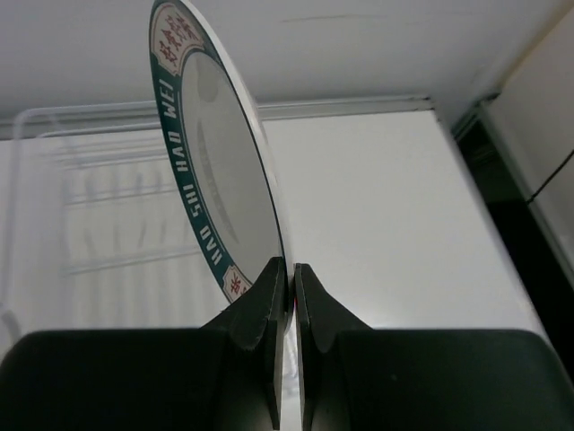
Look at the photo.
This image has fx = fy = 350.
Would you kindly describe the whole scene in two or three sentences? In the foreground, two black gripper fingers hold a plate upright by its edge, and the plate has a dark green band with pale lettering and reddish designs. Behind it is a white surface, with a blurry, clear or white rack-like object on the left. A pale grey surface runs across the top of the view, and there is a dark gap at the right.
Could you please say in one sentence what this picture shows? A black gripper is holding a white plate with a dark green patterned rim on its edge, above a white surface with a clear rack-like object on it.
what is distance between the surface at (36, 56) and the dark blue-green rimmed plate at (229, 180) I'd say 50.3 cm.
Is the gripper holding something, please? Yes, it is.
